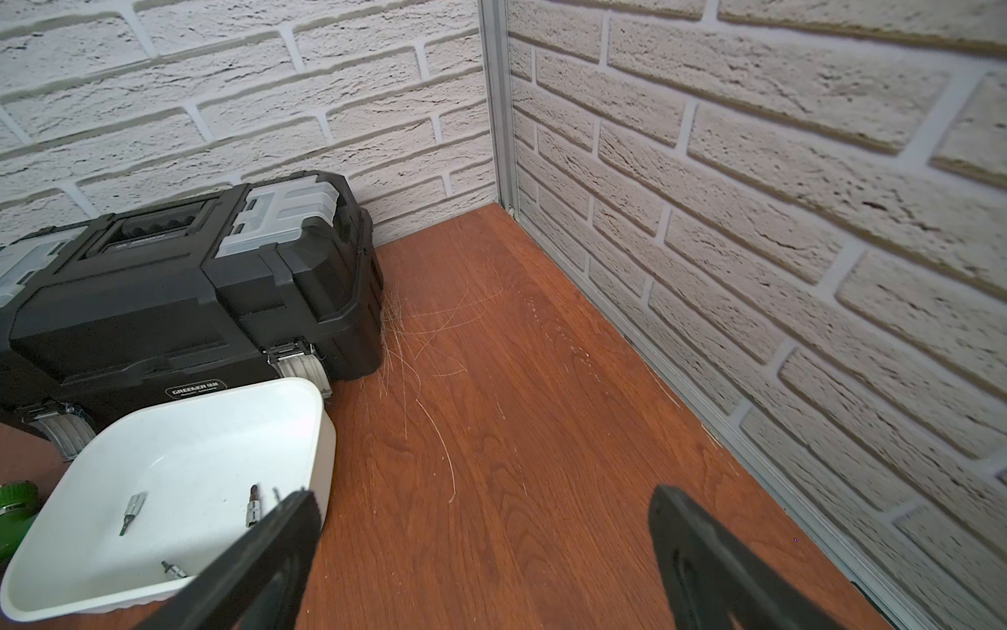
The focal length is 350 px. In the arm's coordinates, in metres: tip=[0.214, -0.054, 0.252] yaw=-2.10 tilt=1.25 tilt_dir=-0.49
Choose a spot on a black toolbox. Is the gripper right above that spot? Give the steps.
Black toolbox: at (194, 296)
Where the gripper would land: (528, 627)
Error right in the image ≈ -0.276 m
Error up in the image ≈ 0.197 m
Image right, in the arm's axes = (cos(yaw), sin(yaw)) = (cos(-2.10), sin(-2.10)) = (-0.505, -0.863)
Image up, in the arm's axes = (-sin(yaw), cos(yaw)) = (0.863, -0.505)
Move = error right * image right + error up * image up = -0.276 * (-0.505, -0.863) + 0.197 * (0.863, -0.505) = (0.309, 0.139) m
New position = tip + move = (0.214, -0.054) + (0.309, 0.139) = (0.523, 0.085) m
Distance to move = sqrt(0.309^2 + 0.139^2) = 0.339 m
Lined up (within 0.02 m)? 0.339 >= 0.02, so no
